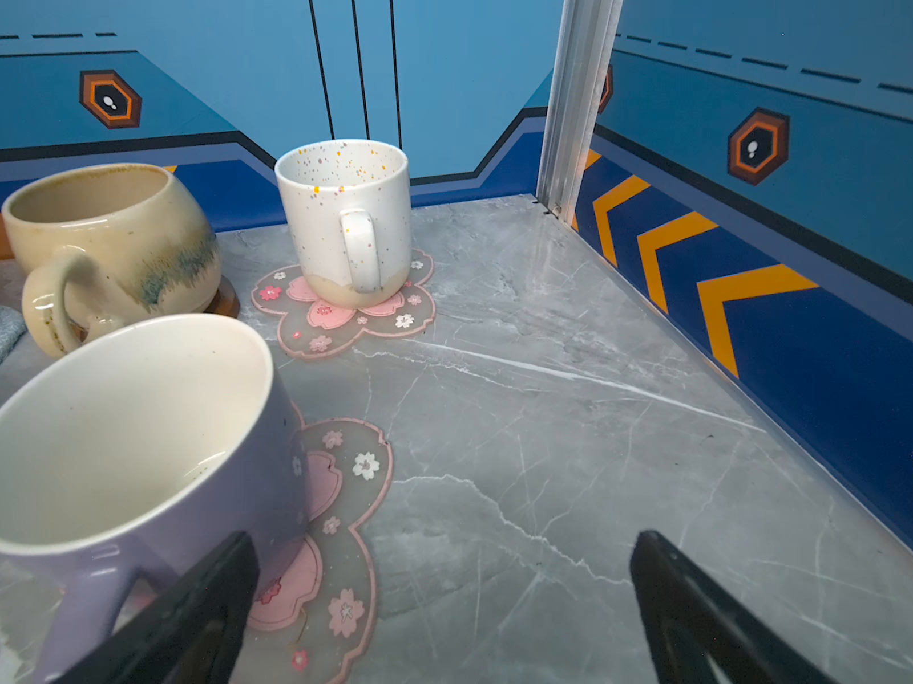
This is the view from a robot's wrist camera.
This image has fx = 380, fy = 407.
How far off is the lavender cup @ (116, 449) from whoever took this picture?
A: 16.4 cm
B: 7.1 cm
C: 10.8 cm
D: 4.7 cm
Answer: A
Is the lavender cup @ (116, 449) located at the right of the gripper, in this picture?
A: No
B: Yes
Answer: A
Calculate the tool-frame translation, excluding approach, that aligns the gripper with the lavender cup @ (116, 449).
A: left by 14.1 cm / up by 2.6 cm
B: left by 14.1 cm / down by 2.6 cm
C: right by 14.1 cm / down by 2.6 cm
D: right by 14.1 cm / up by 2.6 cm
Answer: B
